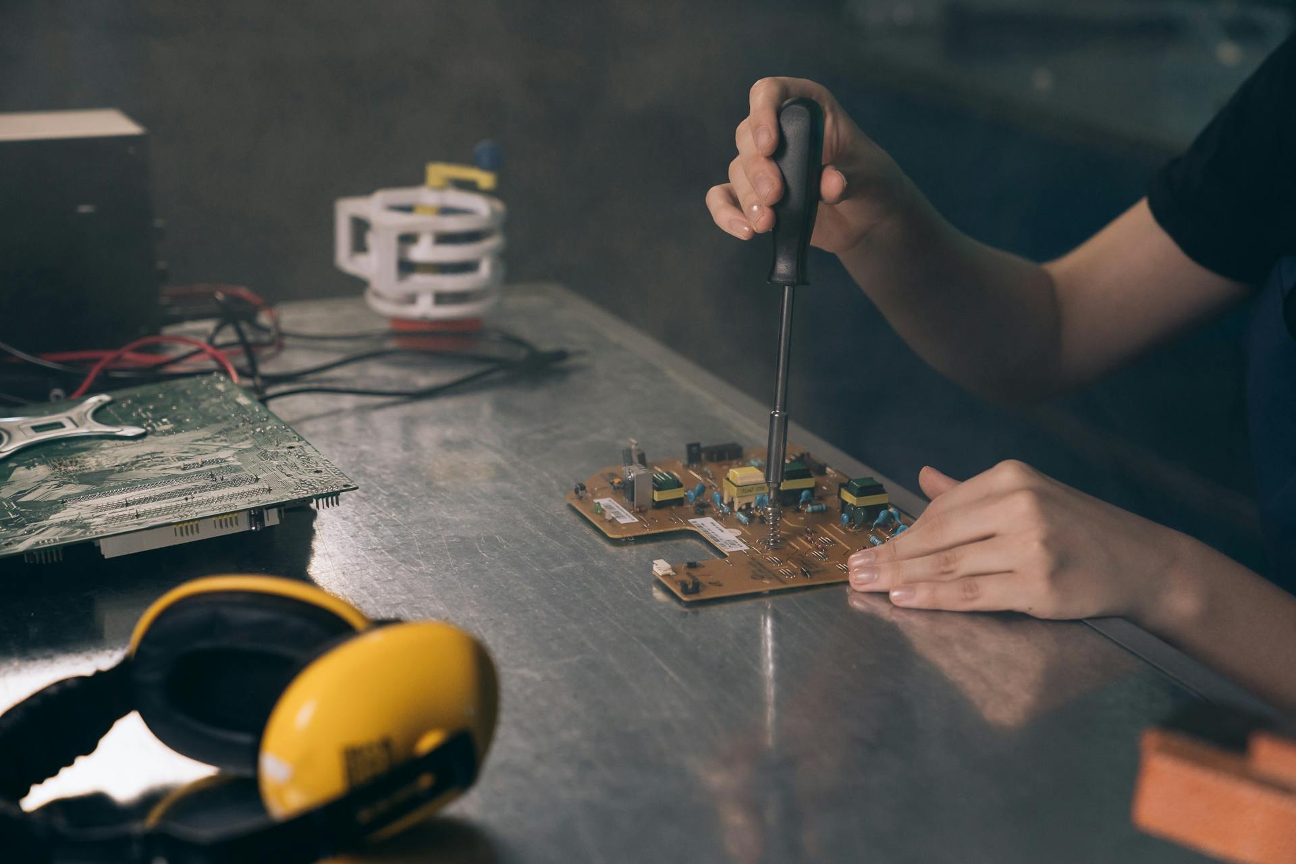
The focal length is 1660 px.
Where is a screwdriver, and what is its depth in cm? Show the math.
Location: (792, 266)
Opposite edges: (769, 545), (804, 98)
Size in the image = sqrt((804 - 769)^2 + (545 - 98)^2) = 448 px
Physical size ≈ 23.3 cm
Distance = focal length * physical size / size in the image = 1660 * 23.3 / 448 = 86.3 cm
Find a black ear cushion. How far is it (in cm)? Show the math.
Location: (226, 669)
Opposite edges: (148, 725), (311, 604)
Size in the image = sqrt((311 - 148)^2 + (725 - 604)^2) = 203 px
Physical size ≈ 8.2 cm
Distance = focal length * physical size / size in the image = 1660 * 8.2 / 203 = 67.1 cm
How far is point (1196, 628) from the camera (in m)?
0.83
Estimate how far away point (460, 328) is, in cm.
125.1
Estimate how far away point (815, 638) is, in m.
0.79
